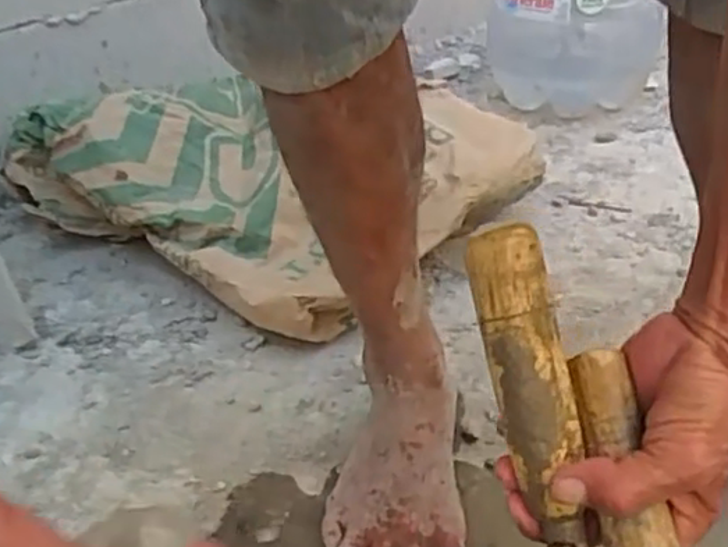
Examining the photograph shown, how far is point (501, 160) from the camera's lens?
89.1cm

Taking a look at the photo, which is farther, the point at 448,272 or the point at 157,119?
the point at 157,119

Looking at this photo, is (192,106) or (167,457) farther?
(192,106)

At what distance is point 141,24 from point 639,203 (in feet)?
2.287

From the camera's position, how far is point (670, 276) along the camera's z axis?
857 millimetres

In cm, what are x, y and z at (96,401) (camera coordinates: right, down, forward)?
(-24.5, 12.0, 77.6)

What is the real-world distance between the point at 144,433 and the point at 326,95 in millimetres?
384

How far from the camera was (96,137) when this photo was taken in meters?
0.957

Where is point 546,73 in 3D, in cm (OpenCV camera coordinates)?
(27.0, -29.0, 124.2)

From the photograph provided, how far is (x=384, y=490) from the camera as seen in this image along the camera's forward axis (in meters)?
0.591

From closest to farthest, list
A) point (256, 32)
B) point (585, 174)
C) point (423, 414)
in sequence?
point (256, 32) < point (423, 414) < point (585, 174)

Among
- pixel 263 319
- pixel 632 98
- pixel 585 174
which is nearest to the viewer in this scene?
pixel 263 319

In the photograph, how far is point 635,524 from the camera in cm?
34.8

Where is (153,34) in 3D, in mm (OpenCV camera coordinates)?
(-283, -321, 1188)

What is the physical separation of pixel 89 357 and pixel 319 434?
0.875 ft

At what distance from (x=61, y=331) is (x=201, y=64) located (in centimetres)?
52.1

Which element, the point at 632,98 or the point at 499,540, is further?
the point at 632,98

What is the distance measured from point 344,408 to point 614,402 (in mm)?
384

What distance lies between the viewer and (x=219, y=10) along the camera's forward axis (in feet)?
1.545

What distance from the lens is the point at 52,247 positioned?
100.6 cm

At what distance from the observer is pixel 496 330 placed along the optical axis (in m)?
0.364

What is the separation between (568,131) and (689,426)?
877 millimetres

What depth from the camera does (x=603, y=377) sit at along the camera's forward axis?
38.2 centimetres
